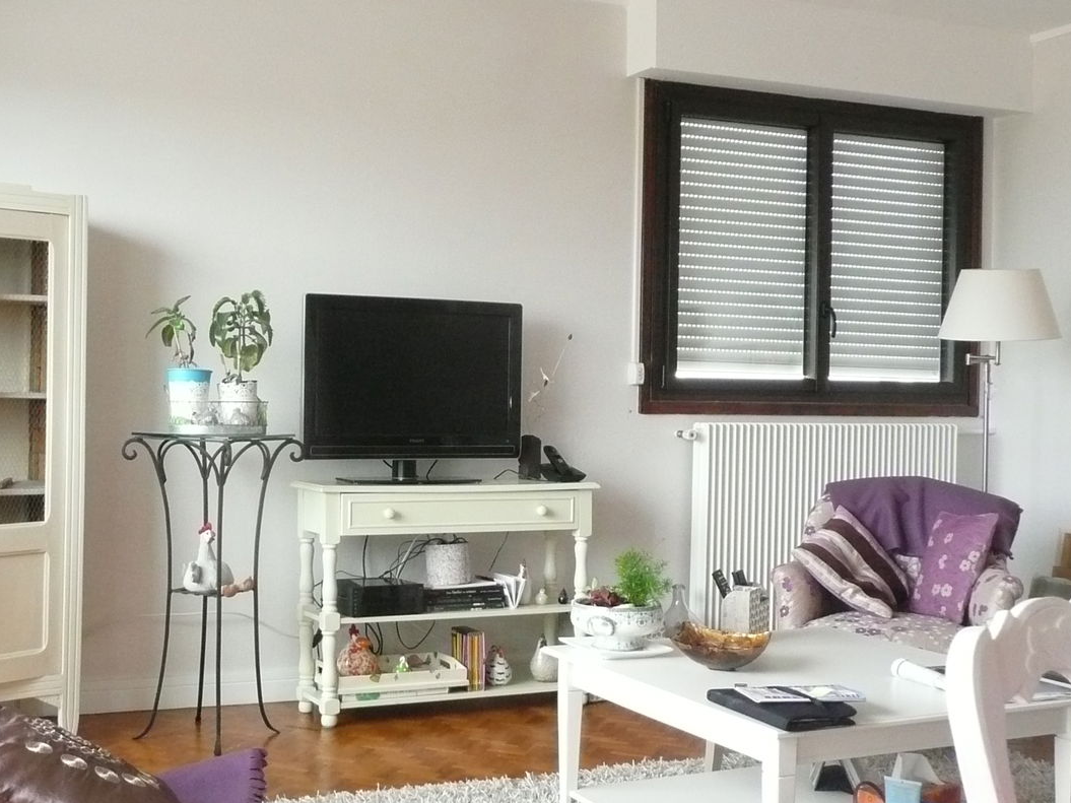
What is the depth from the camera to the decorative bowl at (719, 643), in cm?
309.0
